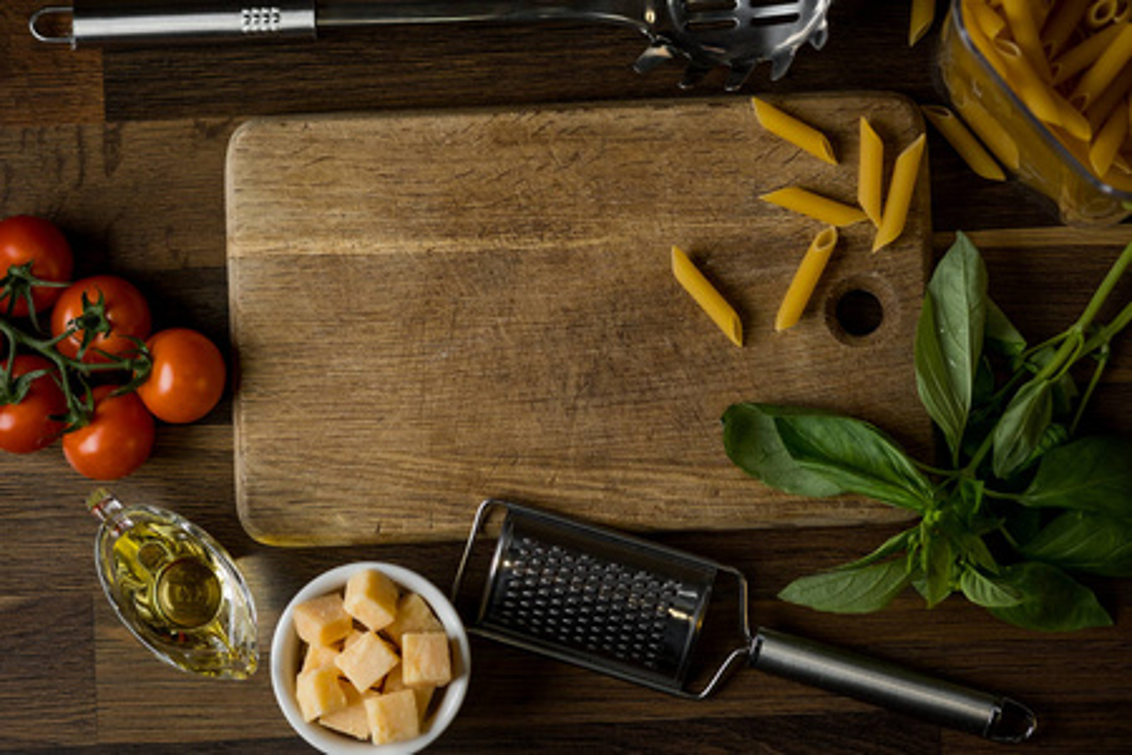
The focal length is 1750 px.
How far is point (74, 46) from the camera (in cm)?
73.0
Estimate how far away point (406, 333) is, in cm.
72.3
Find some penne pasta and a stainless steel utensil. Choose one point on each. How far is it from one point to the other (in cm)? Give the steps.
Penne pasta: pixel (899, 195), depth ≈ 71.1 cm
Stainless steel utensil: pixel (665, 622), depth ≈ 72.3 cm
Difference across the image ≈ 20.0 cm
Depth difference = 72.3 - 71.1 = 1.2 cm
Total distance = √(difference across the image² + depth difference²) = √(20.0² + 1.2²) = 20.0 cm
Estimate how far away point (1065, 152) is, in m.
0.678
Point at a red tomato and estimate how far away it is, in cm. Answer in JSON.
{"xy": [182, 376], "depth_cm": 70.0}
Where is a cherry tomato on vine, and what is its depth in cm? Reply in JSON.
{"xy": [116, 315], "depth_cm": 70.7}
